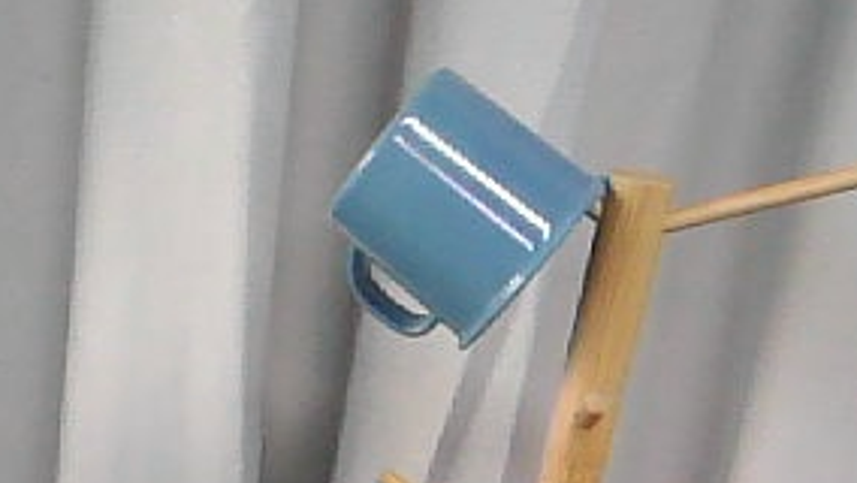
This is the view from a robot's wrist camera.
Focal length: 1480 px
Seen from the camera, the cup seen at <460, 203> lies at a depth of 47.4 cm.
